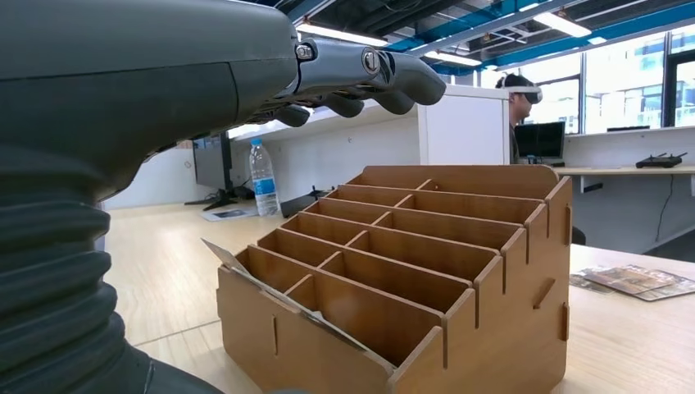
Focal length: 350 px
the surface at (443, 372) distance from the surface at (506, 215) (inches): 4.0
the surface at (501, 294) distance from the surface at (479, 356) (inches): 1.2
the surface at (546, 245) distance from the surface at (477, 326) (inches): 2.6
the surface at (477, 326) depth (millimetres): 152
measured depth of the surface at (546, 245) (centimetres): 18.7
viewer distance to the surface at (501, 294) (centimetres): 16.2
